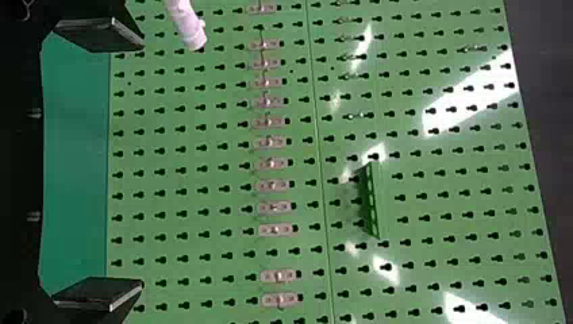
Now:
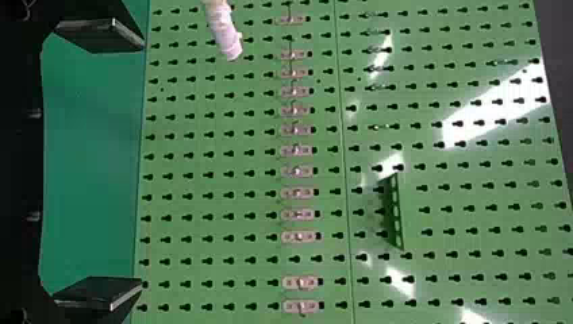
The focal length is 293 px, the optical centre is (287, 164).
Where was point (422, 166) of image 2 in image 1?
[396, 154]
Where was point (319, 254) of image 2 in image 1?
[297, 246]
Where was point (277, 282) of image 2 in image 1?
[255, 277]
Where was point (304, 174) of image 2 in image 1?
[279, 166]
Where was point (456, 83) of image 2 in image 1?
[428, 70]
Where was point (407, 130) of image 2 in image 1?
[381, 118]
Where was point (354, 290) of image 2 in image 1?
[333, 281]
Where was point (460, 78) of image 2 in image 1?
[432, 66]
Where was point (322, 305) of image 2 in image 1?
[301, 297]
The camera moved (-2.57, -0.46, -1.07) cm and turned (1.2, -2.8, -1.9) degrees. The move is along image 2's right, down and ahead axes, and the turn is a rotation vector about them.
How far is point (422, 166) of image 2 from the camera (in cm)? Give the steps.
In image 1: (396, 154)
Lens distortion: small
Corrected for the turn = (396, 154) rotated by (-1.2, 2.8, 1.9) degrees = (413, 164)
Disparity in x = 413 − 422 = -9 px, too small to triangulate
Depth ≈ 69.4 cm
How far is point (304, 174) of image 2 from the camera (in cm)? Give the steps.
In image 1: (279, 166)
Lens distortion: small
Corrected for the turn = (279, 166) rotated by (-1.2, 2.8, 1.9) degrees = (293, 172)
Disparity in x = 293 − 304 = -11 px
Pixels from centre = 293 − 287 = 6 px
Depth = (focal length × move right − pixels from centre × move ahead) / disparity = (293 × (-2.57) − 6 × (-1.07)) / (-11) = (-753.01 − (-6.42)) / (-11) = -746.59 / (-11) = 67.9 cm
